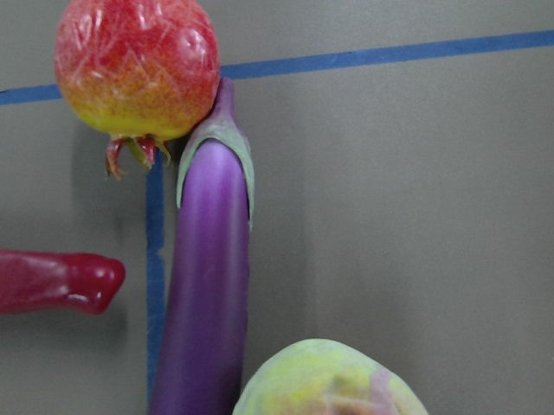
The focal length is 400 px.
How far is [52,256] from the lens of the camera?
213 millimetres

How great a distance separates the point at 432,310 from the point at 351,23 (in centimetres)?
18.2

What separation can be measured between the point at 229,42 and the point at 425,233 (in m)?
0.167

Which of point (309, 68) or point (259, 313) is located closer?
point (259, 313)

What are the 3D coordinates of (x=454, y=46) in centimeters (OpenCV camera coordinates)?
(11.2, -10.1, 25.1)

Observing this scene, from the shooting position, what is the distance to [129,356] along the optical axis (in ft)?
0.731

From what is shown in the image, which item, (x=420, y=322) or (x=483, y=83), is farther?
(x=483, y=83)

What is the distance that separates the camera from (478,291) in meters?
0.225

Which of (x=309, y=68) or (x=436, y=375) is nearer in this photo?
(x=436, y=375)

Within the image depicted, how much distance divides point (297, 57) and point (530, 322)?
0.677 ft

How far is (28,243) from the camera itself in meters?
0.234

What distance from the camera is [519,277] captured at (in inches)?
8.92

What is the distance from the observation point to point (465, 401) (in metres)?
0.215

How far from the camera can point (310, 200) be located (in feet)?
0.775

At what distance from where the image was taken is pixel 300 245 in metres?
0.232

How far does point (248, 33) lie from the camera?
252mm

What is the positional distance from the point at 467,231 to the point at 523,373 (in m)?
0.082

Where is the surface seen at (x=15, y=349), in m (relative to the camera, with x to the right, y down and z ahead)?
(-0.146, 0.080, 0.221)

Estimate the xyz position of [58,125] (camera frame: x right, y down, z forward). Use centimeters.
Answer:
(-13.3, -4.9, 24.3)

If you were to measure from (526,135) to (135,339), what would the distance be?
0.854 feet

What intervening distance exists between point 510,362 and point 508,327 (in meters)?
0.019
